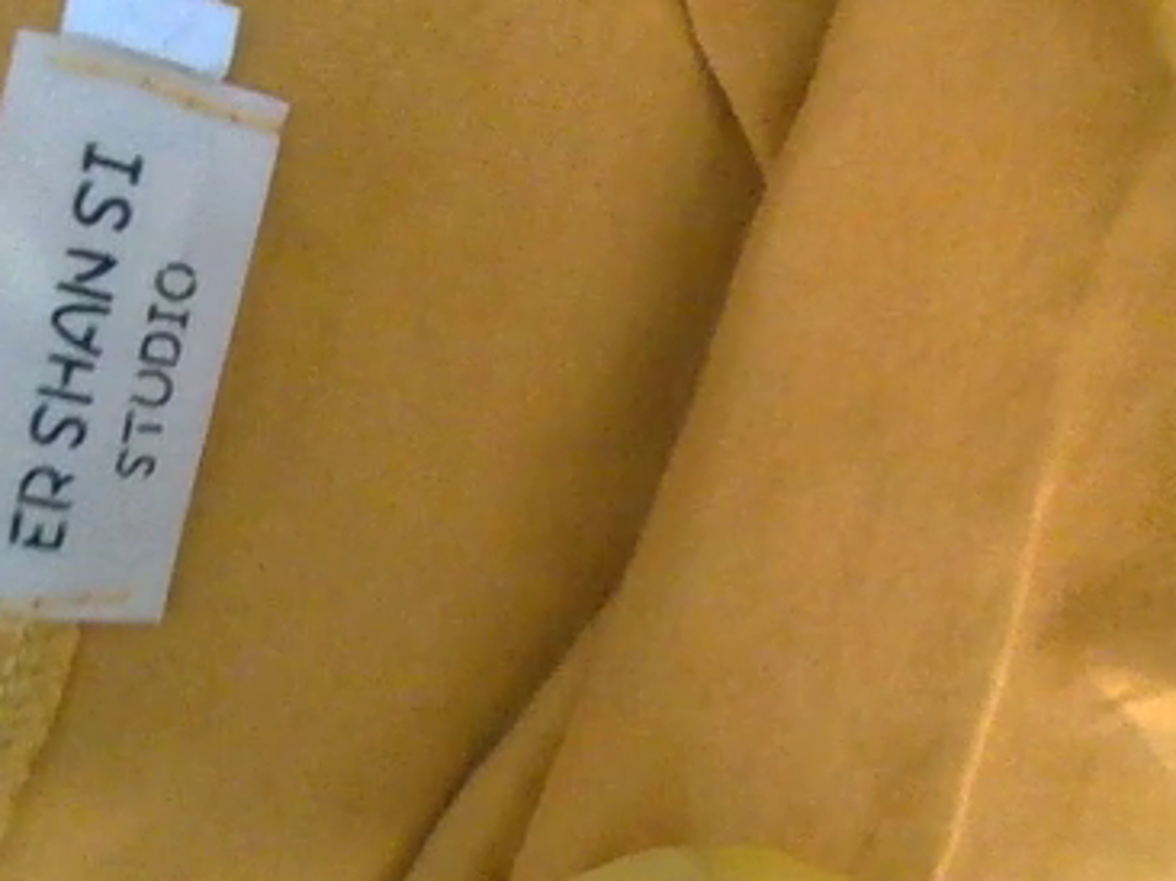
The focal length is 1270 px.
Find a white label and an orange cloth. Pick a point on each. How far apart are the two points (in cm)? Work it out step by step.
White label: pixel (91, 332), depth ~ 8.5 cm
Orange cloth: pixel (1151, 316), depth ~ 9.6 cm
Gap across the image ~ 7.6 cm
Depth gap = 9.6 - 8.5 = 1.1 cm
Distance = sqrt(gap across the image**2 + depth gap**2) = sqrt(7.6**2 + 1.1**2) = 7.7 cm
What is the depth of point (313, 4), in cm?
8.8
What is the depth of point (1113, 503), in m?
0.10
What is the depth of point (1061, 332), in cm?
9.5
